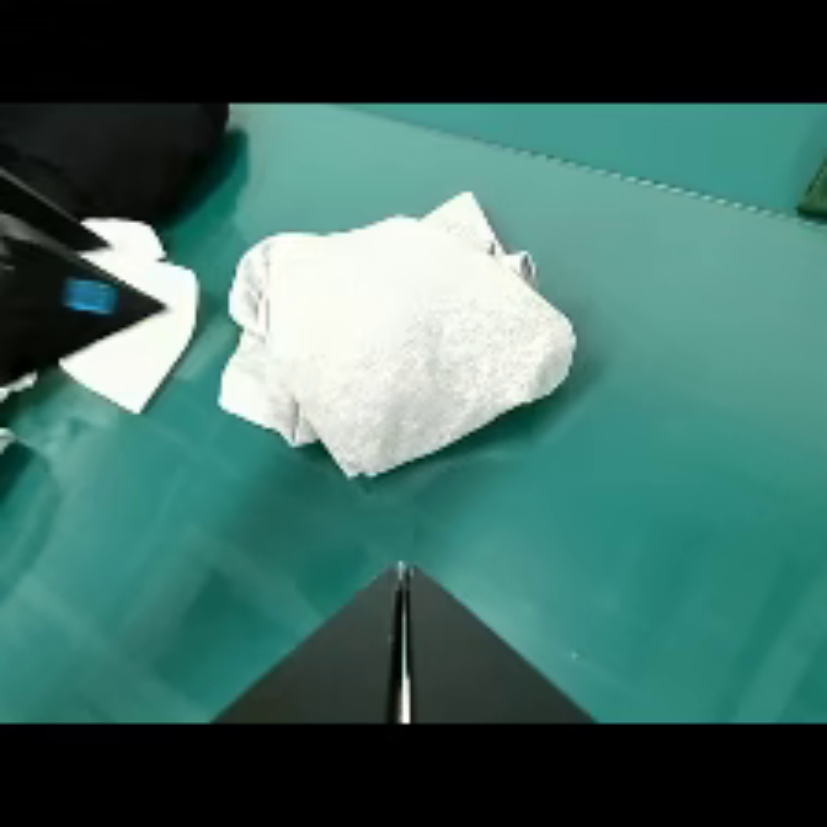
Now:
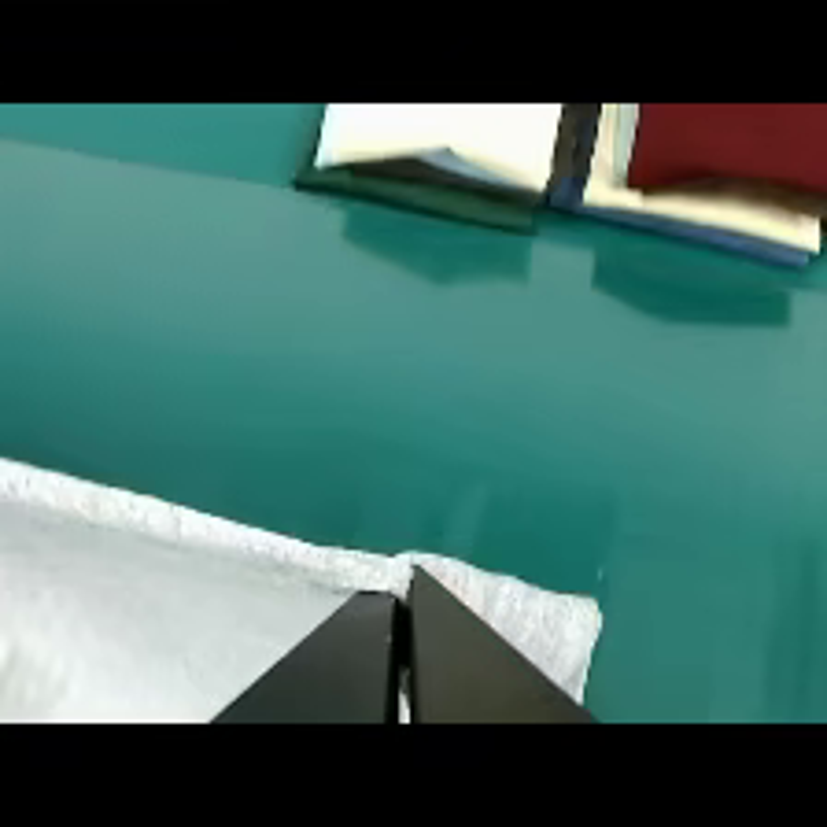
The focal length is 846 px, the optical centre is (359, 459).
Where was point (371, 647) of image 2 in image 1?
on the gripper
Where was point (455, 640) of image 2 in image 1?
on the gripper
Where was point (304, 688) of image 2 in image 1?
on the gripper
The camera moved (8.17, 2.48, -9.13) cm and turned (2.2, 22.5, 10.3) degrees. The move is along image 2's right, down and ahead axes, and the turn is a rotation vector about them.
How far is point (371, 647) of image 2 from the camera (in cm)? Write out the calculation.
Same point in image 1: it moves with the camera, so can't triangulate
Depth by eye ≈ 12.8 cm
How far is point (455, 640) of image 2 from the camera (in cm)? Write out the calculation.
Same point in image 1: it moves with the camera, so can't triangulate
Depth by eye ≈ 12.9 cm
